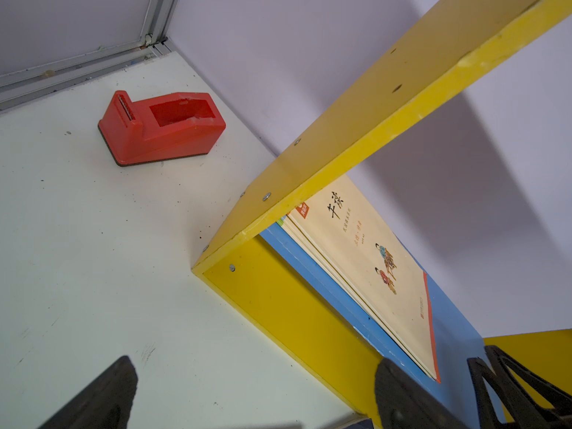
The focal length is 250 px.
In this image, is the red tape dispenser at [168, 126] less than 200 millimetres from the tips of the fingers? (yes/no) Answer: No
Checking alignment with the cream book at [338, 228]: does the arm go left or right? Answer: Right
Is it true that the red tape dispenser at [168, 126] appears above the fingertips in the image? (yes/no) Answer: Yes
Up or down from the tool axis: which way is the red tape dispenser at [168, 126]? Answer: Up
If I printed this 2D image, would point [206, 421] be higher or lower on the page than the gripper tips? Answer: Lower
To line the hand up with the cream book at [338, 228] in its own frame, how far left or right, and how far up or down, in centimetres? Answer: 9.5 centimetres to the right / 4.3 centimetres down
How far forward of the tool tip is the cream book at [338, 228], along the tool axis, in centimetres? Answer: 19.1 centimetres
